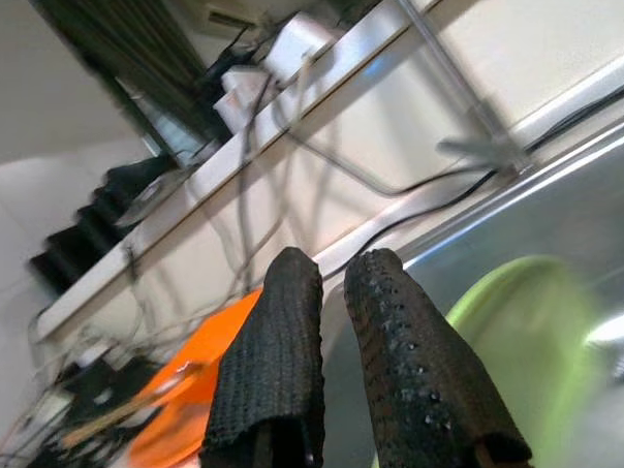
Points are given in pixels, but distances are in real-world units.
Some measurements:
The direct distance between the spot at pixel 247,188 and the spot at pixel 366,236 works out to 18 centimetres.
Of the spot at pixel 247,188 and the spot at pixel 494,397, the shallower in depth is the spot at pixel 494,397.
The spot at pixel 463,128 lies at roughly 49 centimetres from the camera.
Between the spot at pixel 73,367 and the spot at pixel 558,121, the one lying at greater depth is the spot at pixel 73,367.
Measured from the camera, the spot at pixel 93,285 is 73 centimetres away.
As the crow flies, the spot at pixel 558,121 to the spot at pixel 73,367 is 82 centimetres.
